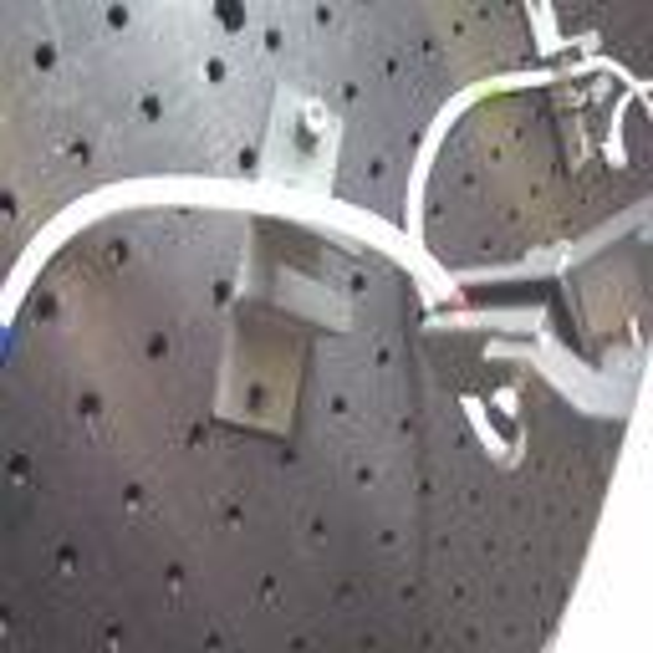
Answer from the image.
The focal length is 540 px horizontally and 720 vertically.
Q1. which one is more distant the fixture at x=272, y=288 or the surface at x=517, y=237
A1. The surface at x=517, y=237.

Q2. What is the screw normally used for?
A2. Fastening parts together.

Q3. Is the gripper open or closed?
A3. Closed, or nearly so.

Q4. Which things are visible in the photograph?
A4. A perforated board, brackets, white cabling, a screw and a gripper.

